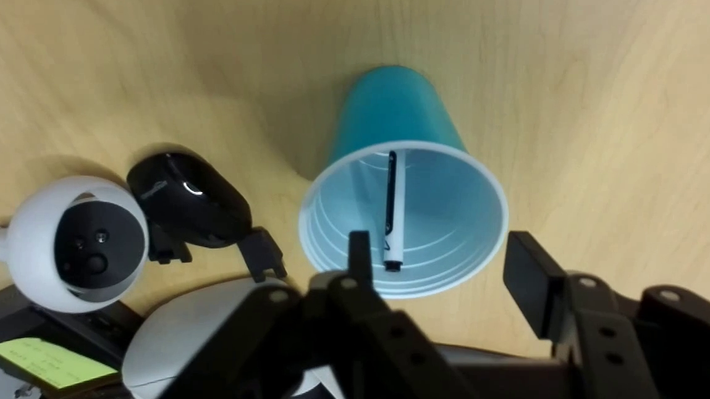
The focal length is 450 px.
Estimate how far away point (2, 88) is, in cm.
29.2
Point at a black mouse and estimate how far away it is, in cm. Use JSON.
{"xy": [193, 203], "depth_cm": 31.1}
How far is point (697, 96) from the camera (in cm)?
29.0
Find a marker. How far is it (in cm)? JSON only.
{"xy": [396, 172], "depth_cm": 26.7}
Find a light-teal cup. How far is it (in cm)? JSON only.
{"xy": [393, 117], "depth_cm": 21.1}
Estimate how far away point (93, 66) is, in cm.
28.3
